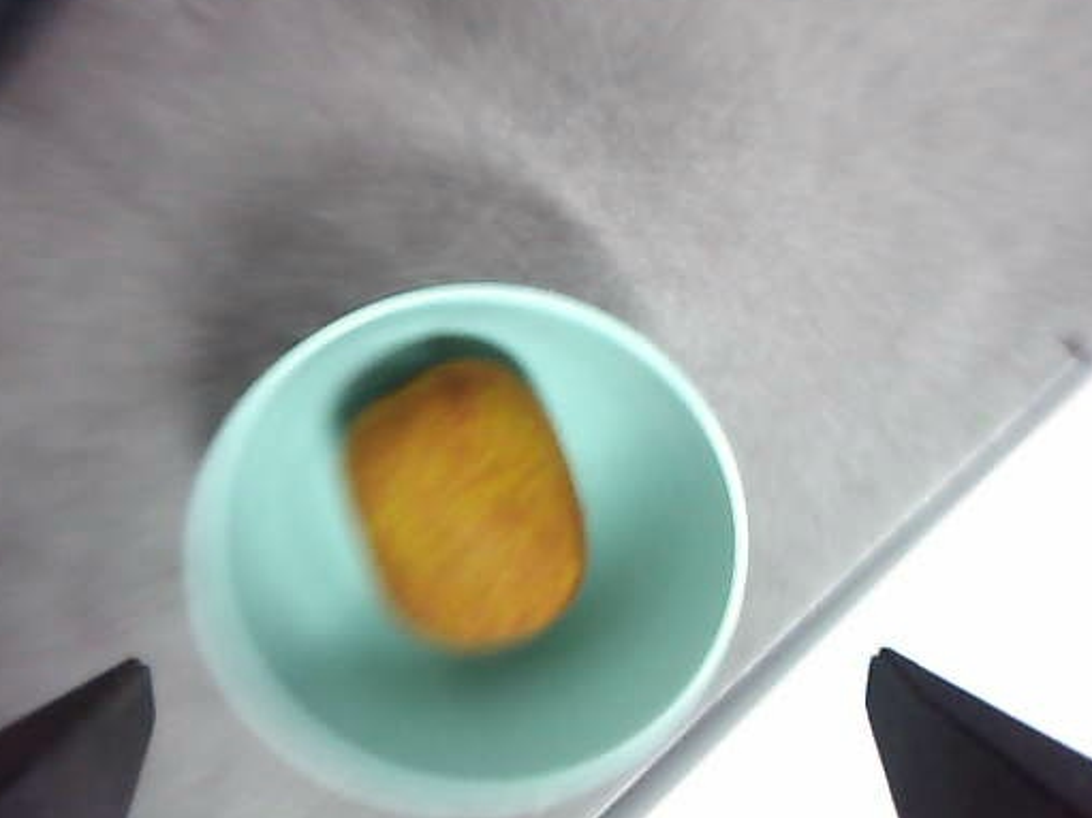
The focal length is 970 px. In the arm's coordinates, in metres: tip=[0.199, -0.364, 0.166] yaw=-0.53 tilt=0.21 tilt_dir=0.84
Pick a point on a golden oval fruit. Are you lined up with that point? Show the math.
Golden oval fruit: at (464, 502)
Spot straight below the gripper: (500, 507)
Offset right in the image ≈ -0.009 m
Offset up in the image ≈ 0.001 m
Image right, in the arm's axes = (cos(yaw), sin(yaw)) = (cos(-0.53), sin(-0.53)) = (0.863, -0.506)
Image up, in the arm's axes = (-sin(yaw), cos(yaw)) = (0.506, 0.863)
Move = offset right × image right + offset up × image up = -0.009 × (0.863, -0.506) + 0.001 × (0.506, 0.863) = (-0.007, 0.005) m
Goal = tip + move = (0.199, -0.364) + (-0.007, 0.005) = (0.192, -0.359) m
Distance to move = √((-0.007)² + 0.005²) = 0.009 m
Lined up (within 0.02 m)? 0.009 < 0.02, so yes
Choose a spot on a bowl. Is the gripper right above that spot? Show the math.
Bowl: at (672, 637)
Spot straight below the gripper: (500, 507)
Offset right in the image ≈ 0.042 m
Offset up in the image ≈ -0.034 m
Image right, in the arm's axes = (cos(yaw), sin(yaw)) = (cos(-0.53), sin(-0.53)) = (0.863, -0.506)
Image up, in the arm's axes = (-sin(yaw), cos(yaw)) = (0.506, 0.863)
Move = offset right × image right + offset up × image up = 0.042 × (0.863, -0.506) + (-0.034) × (0.506, 0.863) = (0.019, -0.051) m
Goal = tip + move = (0.199, -0.364) + (0.019, -0.051) = (0.218, -0.415) m
Distance to move = √(0.019² + (-0.051)²) = 0.054 m
Lined up (within 0.02 m)? 0.054 ≥ 0.02, so no
